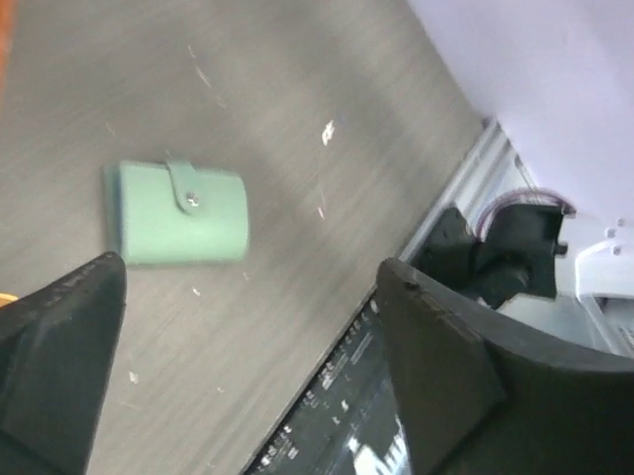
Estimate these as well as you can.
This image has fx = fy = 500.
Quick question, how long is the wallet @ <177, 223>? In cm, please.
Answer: It measures roughly 11.0 cm.
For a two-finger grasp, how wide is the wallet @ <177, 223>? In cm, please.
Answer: The wallet @ <177, 223>: about 7.7 cm.
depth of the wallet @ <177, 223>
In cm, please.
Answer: 36.4 cm, roughly.
